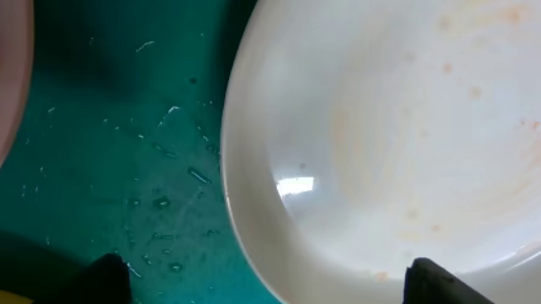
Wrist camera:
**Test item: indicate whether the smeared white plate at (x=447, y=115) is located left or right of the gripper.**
Right.

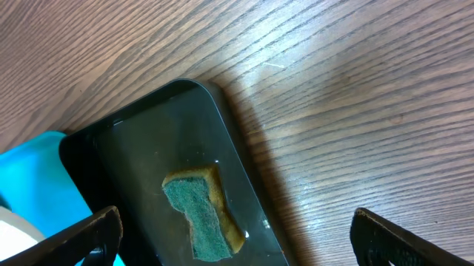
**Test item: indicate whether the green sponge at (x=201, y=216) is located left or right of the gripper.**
Left.

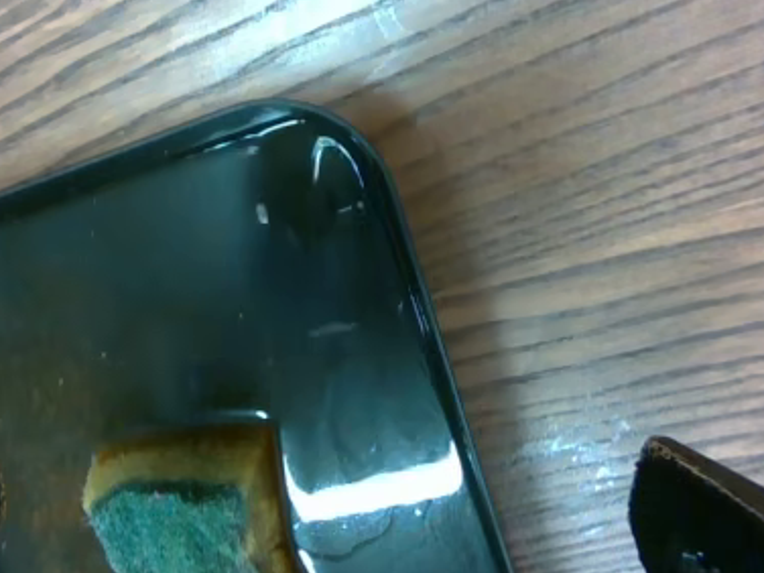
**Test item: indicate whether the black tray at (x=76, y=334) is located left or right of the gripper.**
Left.

